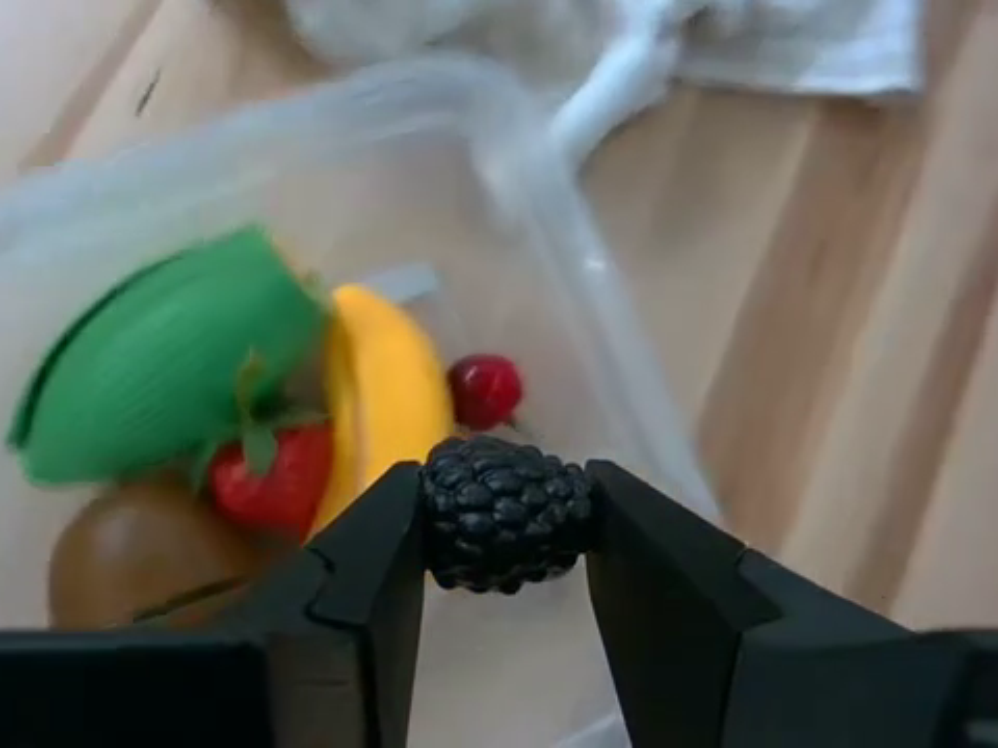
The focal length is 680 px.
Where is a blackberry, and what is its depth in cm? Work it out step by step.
Location: (506, 512)
Opposite edges: (508, 441), (508, 593)
Apparent span = 593 - 441 = 152 px
Real span ≈ 2.1 cm
Depth = focal length * real span / apparent span = 680 * 2.1 / 152 = 9.4 cm
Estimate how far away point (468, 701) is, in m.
0.210
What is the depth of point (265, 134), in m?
0.154
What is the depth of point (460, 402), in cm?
20.3
